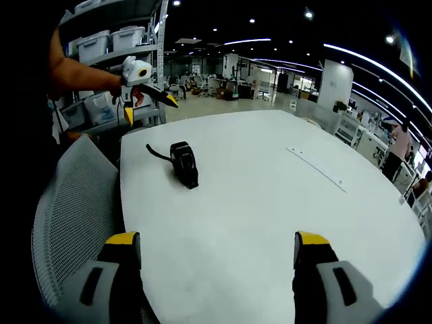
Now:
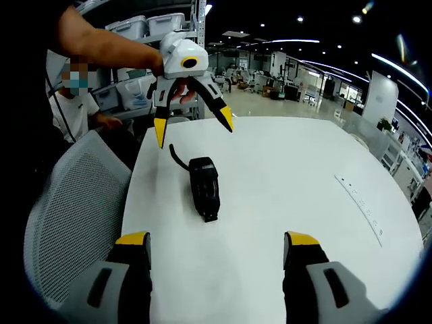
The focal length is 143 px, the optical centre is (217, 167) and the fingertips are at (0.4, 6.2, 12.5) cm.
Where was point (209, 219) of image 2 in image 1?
[192, 185]
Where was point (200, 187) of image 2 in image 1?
[183, 162]
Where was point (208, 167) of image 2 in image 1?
[186, 146]
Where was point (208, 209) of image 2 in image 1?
[190, 178]
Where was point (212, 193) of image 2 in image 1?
[192, 164]
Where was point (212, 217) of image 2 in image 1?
[194, 183]
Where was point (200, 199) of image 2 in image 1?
[183, 172]
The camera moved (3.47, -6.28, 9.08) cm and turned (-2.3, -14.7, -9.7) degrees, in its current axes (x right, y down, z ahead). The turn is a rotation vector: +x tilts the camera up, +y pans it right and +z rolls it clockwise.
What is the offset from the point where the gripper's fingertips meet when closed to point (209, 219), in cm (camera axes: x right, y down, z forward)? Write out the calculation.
Match in image 1: (192, 185)
Lens distortion: small
Corrected for the turn = (192, 185) rotated by (2.3, 14.7, 9.7) degrees = (227, 178)
Parallax in y = 178 − 219 = -41 px
Pixels from centre = 178 − 167 = 11 px
Depth = (focal length × move down − pixels from centre × move ahead) / parallax = (143 × (-6.28) − 11 × 9.08) / (-41) = (-898.04 − 99.88) / (-41) = -997.92 / (-41) = 24.3 cm
Right of the camera ≈ -1.5 cm
Down from the camera ≈ 9.3 cm
From the fingertips = (right, down, depth) − fingertips = (-1.5, 9.3, 24.3) − (0.4, 6.2, 12.5) = (-1.9, 3.1, 11.8) cm
Between the fingers? no
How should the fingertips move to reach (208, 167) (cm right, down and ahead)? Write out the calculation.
Match in image 1: (186, 146)
Lens distortion: small
Corrected for the turn = (186, 146) rotated by (2.3, 14.7, 9.7) degrees = (227, 139)
Parallax in y = 139 − 167 = -28 px
Pixels from centre = 139 − 167 = -28 px
Depth = (focal length × move down − pixels from centre × move ahead) / parallax = (143 × (-6.28) − (-28) × 9.08) / (-28) = (-898.04 − (-254.24)) / (-28) = -643.8 / (-28) = 23.0 cm
Right of the camera = (x − centre x) × depth / focal length = (208 − 217) × 23.0 / 143 = -1.4 cm
Down from the camera = (y − centre y) × depth / focal length = (167 − 167) × 23.0 / 143 = 0.0 cm
From the fingertips = (right, down, depth) − fingertips = (-1.4, 0.0, 23.0) − (0.4, 6.2, 12.5) = (-1.8, -6.2, 10.5) cm
Between the fingers? no
